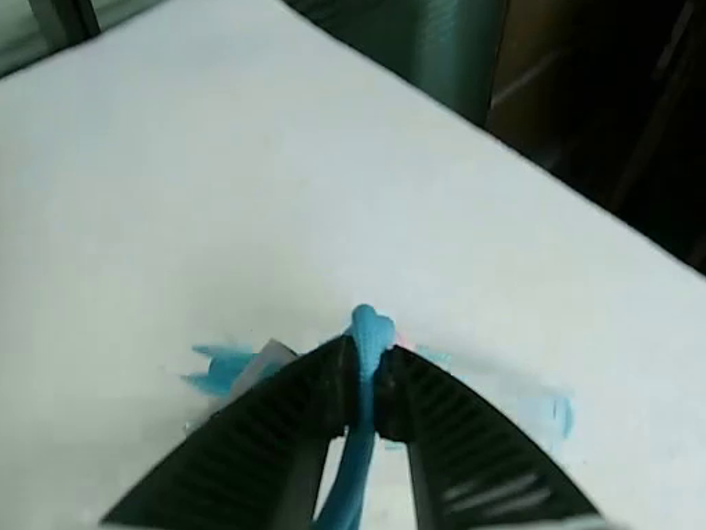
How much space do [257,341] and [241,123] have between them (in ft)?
0.70

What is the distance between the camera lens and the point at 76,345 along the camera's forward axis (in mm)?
433

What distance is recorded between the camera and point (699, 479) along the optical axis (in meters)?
0.38

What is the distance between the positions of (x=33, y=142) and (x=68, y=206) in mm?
79

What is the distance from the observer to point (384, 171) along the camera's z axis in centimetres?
52.3

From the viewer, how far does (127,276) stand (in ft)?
1.52

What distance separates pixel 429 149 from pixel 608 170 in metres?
1.24

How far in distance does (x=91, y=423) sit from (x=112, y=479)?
0.04 m

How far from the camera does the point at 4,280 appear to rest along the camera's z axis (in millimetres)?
461

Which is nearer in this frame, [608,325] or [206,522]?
[206,522]

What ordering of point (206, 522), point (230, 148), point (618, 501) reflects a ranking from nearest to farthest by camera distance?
point (206, 522) < point (618, 501) < point (230, 148)

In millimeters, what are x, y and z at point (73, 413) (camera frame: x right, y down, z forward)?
(-175, 94, 408)

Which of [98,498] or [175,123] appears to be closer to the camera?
[98,498]

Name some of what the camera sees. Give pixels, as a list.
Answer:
- blue strap (367,329)

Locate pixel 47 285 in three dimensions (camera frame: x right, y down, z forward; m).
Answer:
(-0.215, 0.014, 0.459)

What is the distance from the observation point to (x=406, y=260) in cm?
47.3

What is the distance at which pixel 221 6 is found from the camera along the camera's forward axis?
646mm

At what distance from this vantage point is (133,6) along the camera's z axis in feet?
2.45
